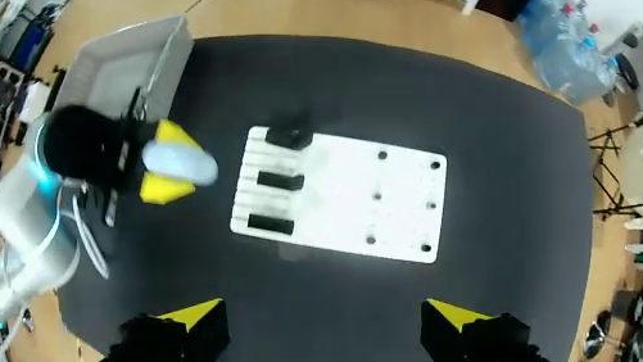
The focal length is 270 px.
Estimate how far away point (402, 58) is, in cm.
39.7
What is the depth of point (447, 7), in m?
1.218
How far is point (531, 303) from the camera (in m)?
0.362
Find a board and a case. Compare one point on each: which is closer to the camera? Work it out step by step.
Board: at (349, 203), depth ≈ 37.1 cm
Case: at (194, 167), depth ≈ 16.8 cm
Compare the depths: 16.8 < 37.1
Answer: case
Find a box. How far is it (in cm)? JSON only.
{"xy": [135, 60], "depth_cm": 40.2}
